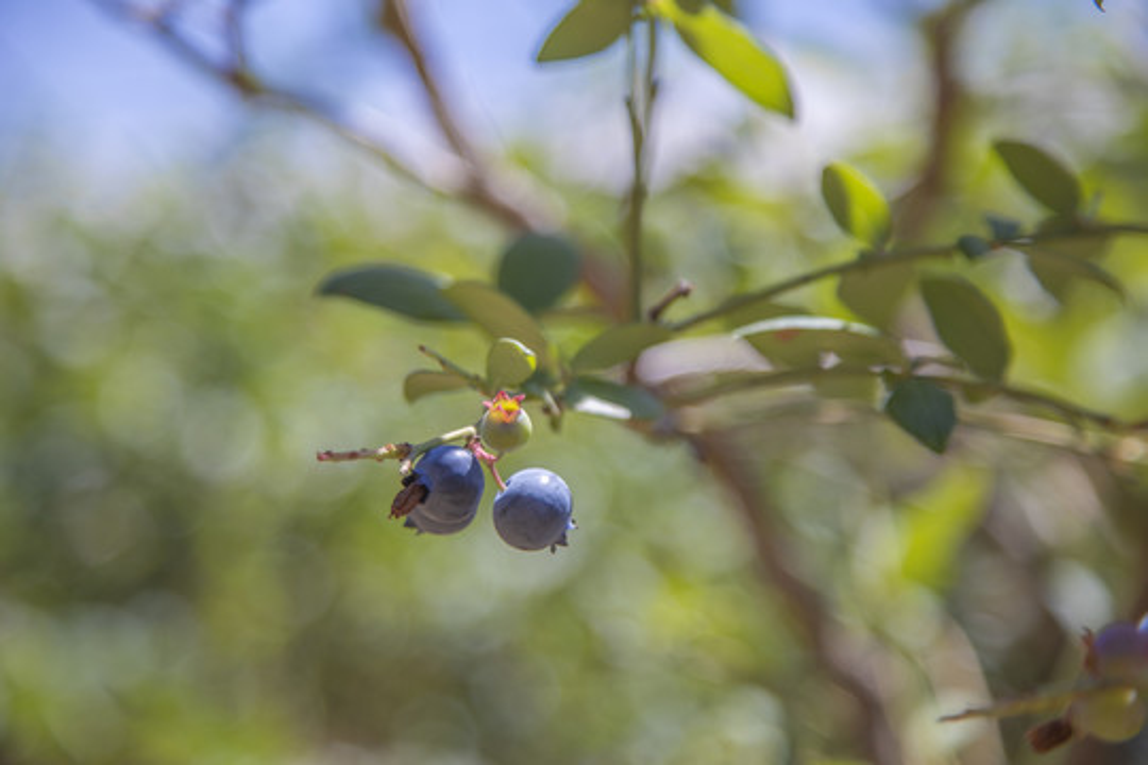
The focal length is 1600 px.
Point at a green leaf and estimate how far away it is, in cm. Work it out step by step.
Location: (819, 341)
Edges: (734, 334), (900, 349)
Size in pixels = √((900 − 734)² + (349 − 334)²) = 167 px
Actual size ≈ 2.8 cm
Depth = focal length × actual size ÷ size in pixels = 1600 × 2.8 ÷ 167 = 26.8 cm
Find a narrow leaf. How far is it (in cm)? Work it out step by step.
Location: (394, 290)
Edges: (324, 279), (464, 315)
Size in pixels = √((464 − 324)² + (315 − 279)²) = 145 px
Actual size ≈ 2.5 cm
Depth = focal length × actual size ÷ size in pixels = 1600 × 2.5 ÷ 145 = 27.6 cm
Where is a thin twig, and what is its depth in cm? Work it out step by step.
Location: (638, 154)
Edges: (634, 319), (649, 20)
Size in pixels = √((649 − 634)² + (319 − 20)²) = 299 px
Actual size ≈ 5.3 cm
Depth = focal length × actual size ÷ size in pixels = 1600 × 5.3 ÷ 299 = 28.4 cm
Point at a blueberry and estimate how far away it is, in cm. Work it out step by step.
Location: (441, 491)
Edges: (409, 525), (475, 457)
Size in pixels = √((475 − 409)² + (525 − 457)²) = 95 px
Actual size ≈ 1.3 cm
Depth = focal length × actual size ÷ size in pixels = 1600 × 1.3 ÷ 95 = 21.9 cm
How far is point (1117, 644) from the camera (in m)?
0.244
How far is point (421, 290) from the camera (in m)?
0.276
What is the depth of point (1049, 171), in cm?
28.8
